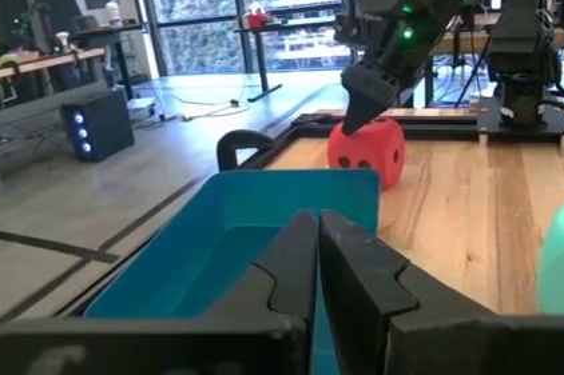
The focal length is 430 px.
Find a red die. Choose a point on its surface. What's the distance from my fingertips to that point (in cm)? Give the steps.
Where the fingertips would meet: at (320, 226), depth ≈ 11.0 cm
Red die: at (372, 148), depth ≈ 53.7 cm
Ahead = object depth − fingertip depth = 53.7 − 11.0 = 42.7 cm
Right of the fingertips ≈ 10.3 cm
Down from the fingertips ≈ -2.2 cm
Distance = √(ahead² + right² + down²) = √(42.7² + 10.3² + (-2.2)²) = 44.0 cm
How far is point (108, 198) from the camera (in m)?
2.80
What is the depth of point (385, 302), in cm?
6.3
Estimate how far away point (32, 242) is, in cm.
234.4
